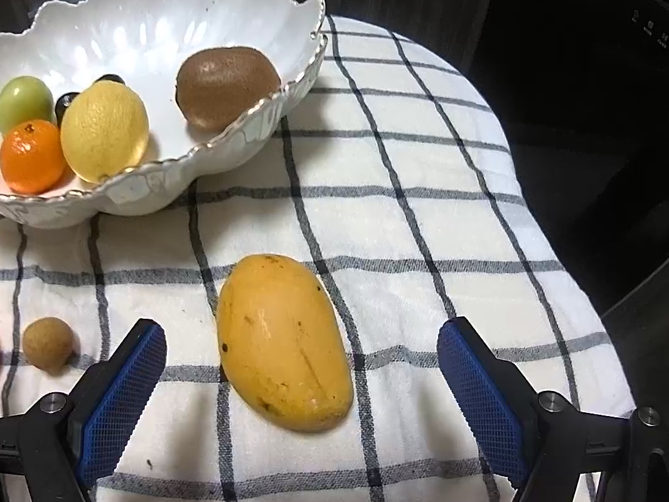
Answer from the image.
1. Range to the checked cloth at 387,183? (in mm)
About 233 mm
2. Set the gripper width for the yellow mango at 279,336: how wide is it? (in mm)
About 47 mm
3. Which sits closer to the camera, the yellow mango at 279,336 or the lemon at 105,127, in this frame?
The yellow mango
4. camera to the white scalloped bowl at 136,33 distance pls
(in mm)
About 310 mm
